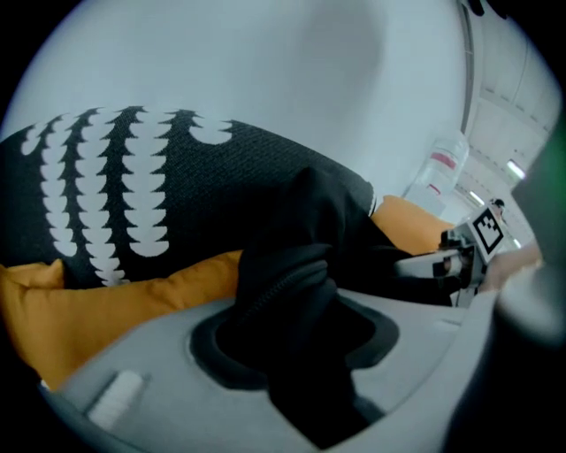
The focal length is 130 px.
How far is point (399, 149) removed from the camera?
1.298ft

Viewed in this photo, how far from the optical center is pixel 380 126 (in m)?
0.290

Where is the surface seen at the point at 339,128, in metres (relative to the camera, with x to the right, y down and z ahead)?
(0.109, -0.202, 0.233)

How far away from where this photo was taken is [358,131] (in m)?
0.260

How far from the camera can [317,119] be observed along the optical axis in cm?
20.6

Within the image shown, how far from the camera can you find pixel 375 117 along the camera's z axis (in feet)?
0.858

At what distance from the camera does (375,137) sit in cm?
29.8

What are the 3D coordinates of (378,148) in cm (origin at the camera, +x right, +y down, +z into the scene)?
(27.4, -23.2, 32.3)

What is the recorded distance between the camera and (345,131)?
0.798 feet

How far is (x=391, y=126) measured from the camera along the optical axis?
1.009 feet

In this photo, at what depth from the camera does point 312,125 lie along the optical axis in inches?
8.07
